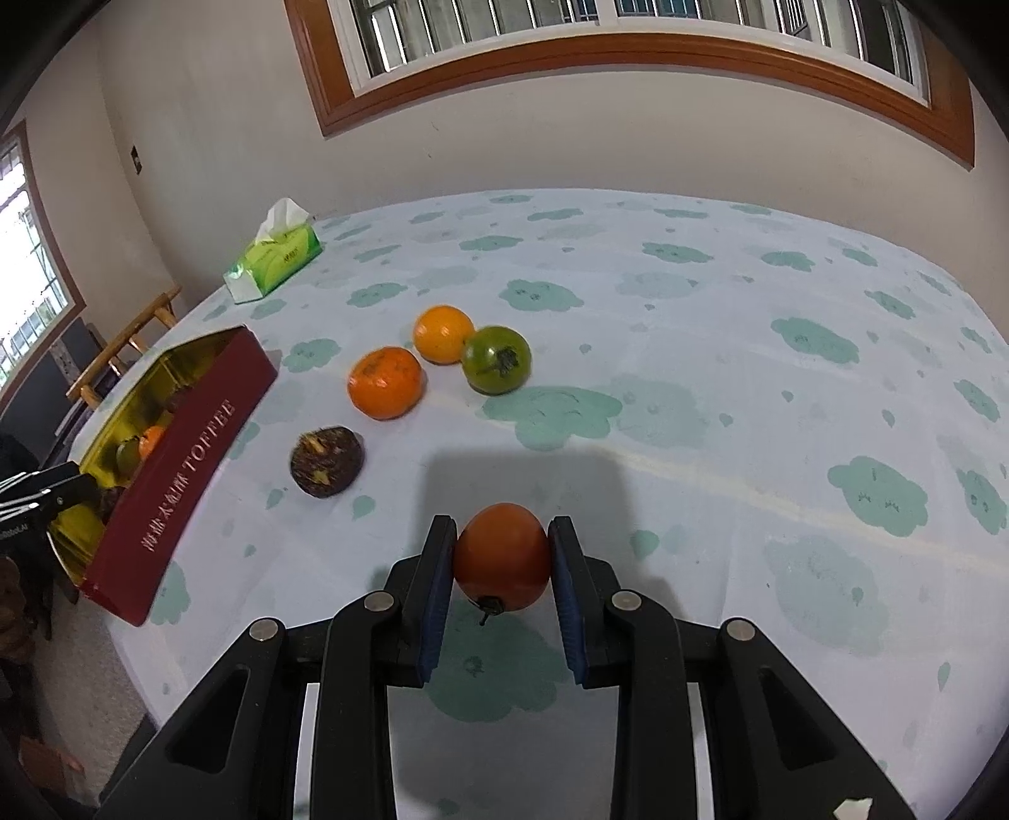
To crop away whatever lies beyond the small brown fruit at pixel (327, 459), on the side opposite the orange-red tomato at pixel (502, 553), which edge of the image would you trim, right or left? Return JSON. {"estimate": "left"}
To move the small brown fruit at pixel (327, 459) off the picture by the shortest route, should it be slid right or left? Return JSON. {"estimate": "left"}
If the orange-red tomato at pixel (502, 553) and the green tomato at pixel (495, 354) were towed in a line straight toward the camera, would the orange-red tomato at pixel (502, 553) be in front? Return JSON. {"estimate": "yes"}
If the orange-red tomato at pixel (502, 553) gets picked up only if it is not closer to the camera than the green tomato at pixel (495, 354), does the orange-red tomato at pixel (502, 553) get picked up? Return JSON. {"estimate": "no"}
